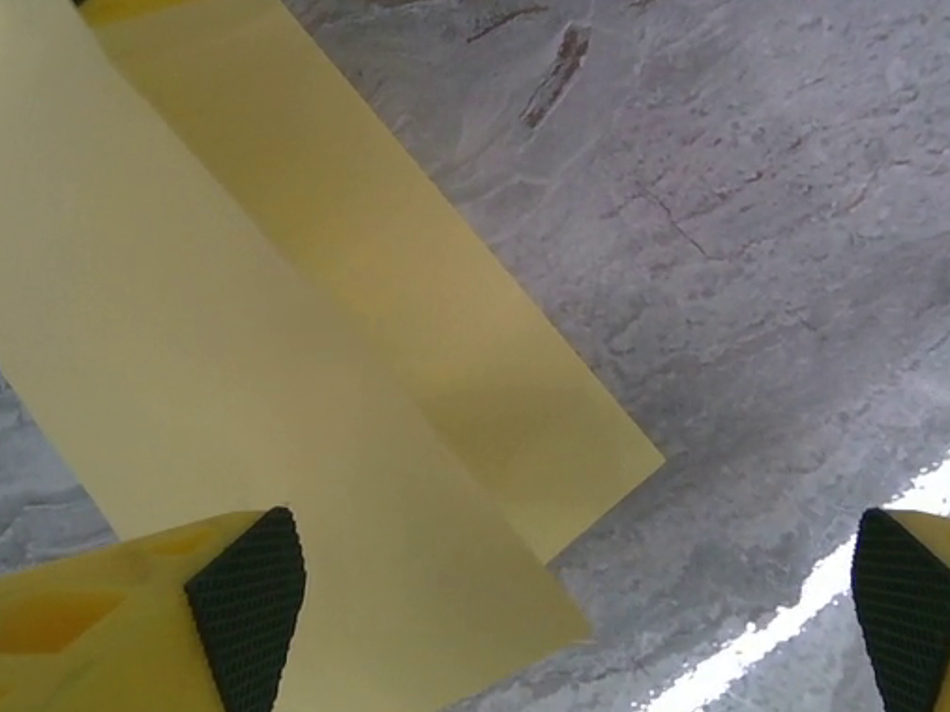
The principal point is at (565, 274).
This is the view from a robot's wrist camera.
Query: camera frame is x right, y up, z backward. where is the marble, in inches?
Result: (1.8, 1.4, -6.0)
